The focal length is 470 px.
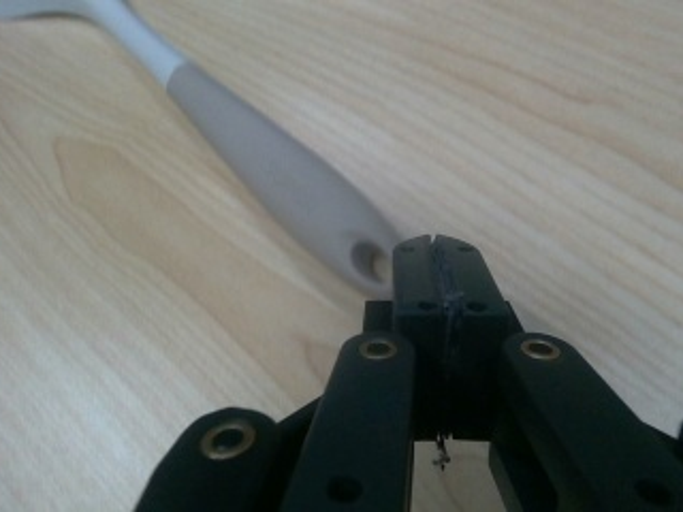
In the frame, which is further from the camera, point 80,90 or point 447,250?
point 80,90

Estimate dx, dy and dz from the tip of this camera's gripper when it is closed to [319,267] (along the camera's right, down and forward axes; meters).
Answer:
(-0.026, -0.003, 0.029)

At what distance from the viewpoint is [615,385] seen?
0.366 ft

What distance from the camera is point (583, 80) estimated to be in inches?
6.43

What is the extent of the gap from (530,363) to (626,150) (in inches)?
4.54

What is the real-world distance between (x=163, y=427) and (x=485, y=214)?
0.355ft

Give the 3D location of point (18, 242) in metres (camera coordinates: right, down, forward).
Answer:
(-0.104, -0.004, 0.159)

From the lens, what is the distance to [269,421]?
6.2 centimetres

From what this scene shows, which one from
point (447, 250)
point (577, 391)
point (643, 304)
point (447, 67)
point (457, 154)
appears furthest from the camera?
point (447, 67)

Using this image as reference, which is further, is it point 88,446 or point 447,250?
point 88,446

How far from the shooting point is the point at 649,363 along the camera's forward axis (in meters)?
0.11

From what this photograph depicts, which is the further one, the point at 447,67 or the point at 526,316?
the point at 447,67

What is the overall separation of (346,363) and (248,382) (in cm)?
6.3

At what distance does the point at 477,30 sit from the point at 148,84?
133 millimetres

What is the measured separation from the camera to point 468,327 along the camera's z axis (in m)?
0.08

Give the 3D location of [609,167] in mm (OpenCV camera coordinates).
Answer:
(87, -29, 143)

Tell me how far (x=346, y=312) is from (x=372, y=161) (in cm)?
5.6

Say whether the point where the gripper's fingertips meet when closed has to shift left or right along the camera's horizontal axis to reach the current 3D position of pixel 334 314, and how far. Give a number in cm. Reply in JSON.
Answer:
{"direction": "left", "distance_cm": 2.1}

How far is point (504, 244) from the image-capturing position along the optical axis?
0.14m

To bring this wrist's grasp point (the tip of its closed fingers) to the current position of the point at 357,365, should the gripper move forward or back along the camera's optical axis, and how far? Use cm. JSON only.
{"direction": "back", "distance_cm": 4.1}

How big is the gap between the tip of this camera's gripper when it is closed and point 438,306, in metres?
0.03

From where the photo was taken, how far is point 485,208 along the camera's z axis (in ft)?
0.47

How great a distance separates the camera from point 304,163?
0.504 feet

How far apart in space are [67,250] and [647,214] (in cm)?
18.2

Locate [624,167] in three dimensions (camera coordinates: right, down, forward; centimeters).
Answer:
(9.2, -2.9, 14.3)

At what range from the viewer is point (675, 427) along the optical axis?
10.5 centimetres

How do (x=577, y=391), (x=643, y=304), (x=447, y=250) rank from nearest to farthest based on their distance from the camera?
(x=577, y=391) → (x=447, y=250) → (x=643, y=304)
